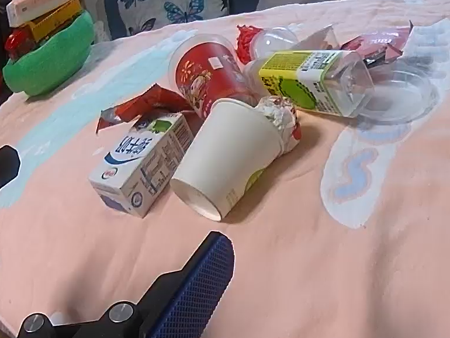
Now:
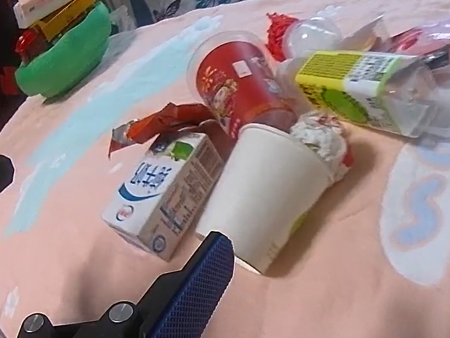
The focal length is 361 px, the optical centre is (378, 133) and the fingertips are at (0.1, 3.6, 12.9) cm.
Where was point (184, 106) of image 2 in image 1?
[166, 90]
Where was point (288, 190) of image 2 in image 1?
[248, 149]
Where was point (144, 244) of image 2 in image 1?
[124, 199]
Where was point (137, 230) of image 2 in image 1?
[120, 185]
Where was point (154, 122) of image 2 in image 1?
[140, 102]
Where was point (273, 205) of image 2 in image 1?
[235, 161]
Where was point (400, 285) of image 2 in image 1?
[333, 227]
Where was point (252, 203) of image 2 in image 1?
[218, 158]
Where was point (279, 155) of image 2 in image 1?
[242, 122]
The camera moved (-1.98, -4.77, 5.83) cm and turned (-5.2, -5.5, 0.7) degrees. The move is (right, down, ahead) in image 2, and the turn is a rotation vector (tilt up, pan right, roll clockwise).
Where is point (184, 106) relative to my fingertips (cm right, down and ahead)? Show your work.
In image 1: (166, 90)
Lens distortion: too large to triangulate
Estimated depth ≈ 28.1 cm
Right of the camera ≈ -16.8 cm
Down from the camera ≈ -2.4 cm
From the fingertips = (right, down, depth) - fingertips = (-16.8, -2.4, 28.1) - (0.1, 3.6, 12.9) = (-16.9, -6.0, 15.2) cm
Between the fingers? no
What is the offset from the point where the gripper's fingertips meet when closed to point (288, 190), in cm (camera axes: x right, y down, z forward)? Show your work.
In image 1: (248, 149)
Lens distortion: small
Corrected for the turn = (248, 149) rotated by (5.2, 5.5, -0.7) degrees = (286, 118)
Shift in y = 118 - 190 = -72 px
Pixels from centre = 118 - 133 = -15 px
Depth = (focal length × move down - pixels from centre × move ahead) / shift = (361 × (-4.77) - (-15) × 5.83) / (-72) = (-1721.97 - (-87.45)) / (-72) = -1634.52 / (-72) = 22.7 cm
Right of the camera ≈ -5.8 cm
Down from the camera ≈ 3.7 cm
From the fingertips = (right, down, depth) - fingertips = (-5.8, 3.7, 22.7) - (0.1, 3.6, 12.9) = (-5.9, 0.1, 9.8) cm
Between the fingers? no
